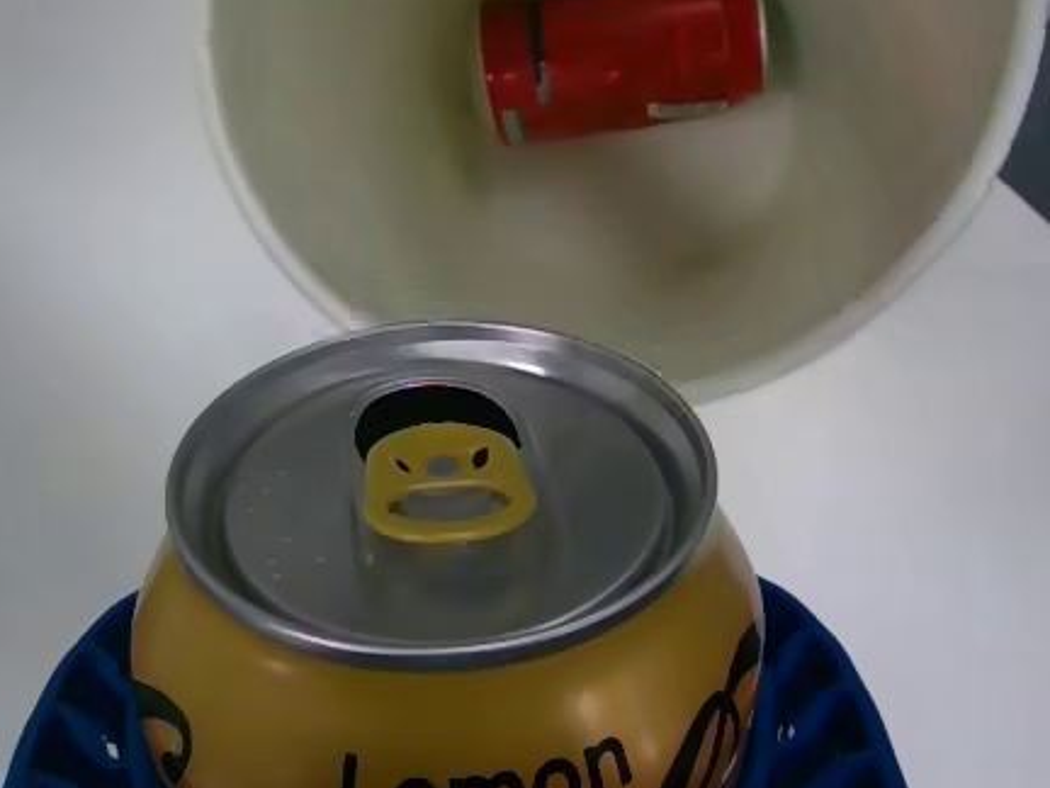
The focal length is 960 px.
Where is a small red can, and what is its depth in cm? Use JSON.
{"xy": [625, 52], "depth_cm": 40.0}
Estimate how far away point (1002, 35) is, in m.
0.21
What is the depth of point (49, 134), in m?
0.54
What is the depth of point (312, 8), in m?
0.31
